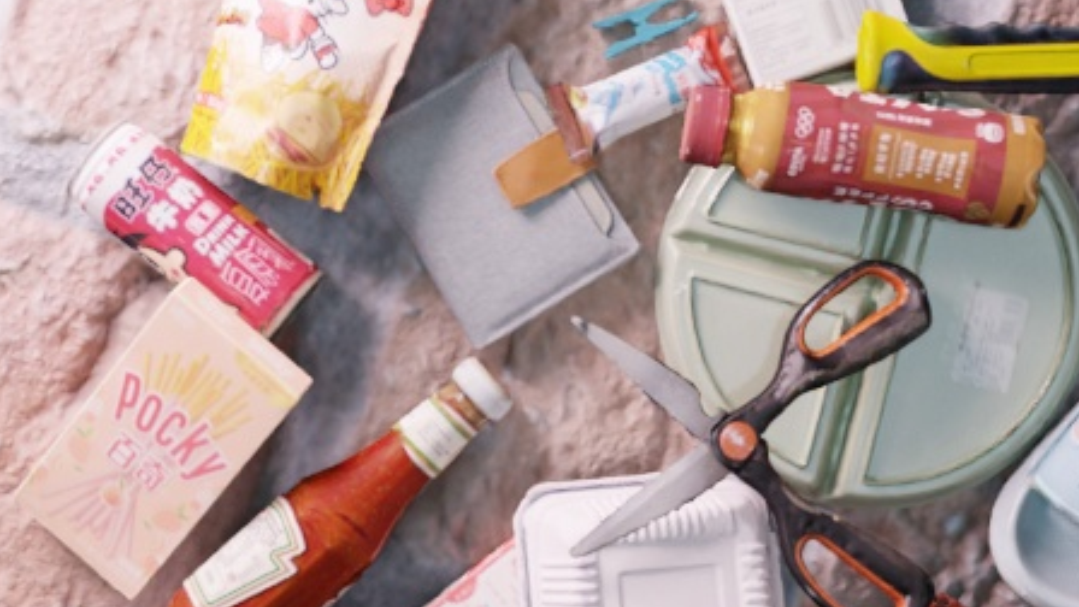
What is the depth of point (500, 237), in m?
1.127
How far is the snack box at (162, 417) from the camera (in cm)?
113.3
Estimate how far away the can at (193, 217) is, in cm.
114.2
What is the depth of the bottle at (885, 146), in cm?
109.9
